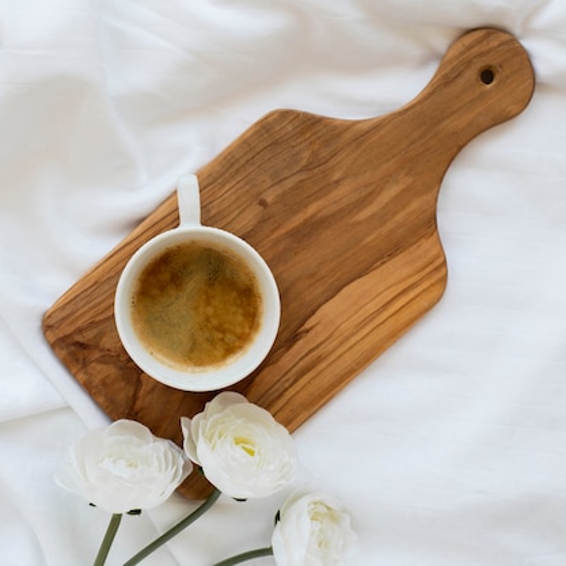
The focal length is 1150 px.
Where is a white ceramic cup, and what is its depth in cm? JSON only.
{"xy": [215, 240], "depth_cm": 59.2}
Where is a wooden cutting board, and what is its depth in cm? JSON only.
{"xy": [312, 240], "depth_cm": 61.0}
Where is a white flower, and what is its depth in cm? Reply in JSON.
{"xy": [124, 467], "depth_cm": 55.9}
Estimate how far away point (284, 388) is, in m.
0.608
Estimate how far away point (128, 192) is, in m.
0.620
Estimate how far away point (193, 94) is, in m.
0.621
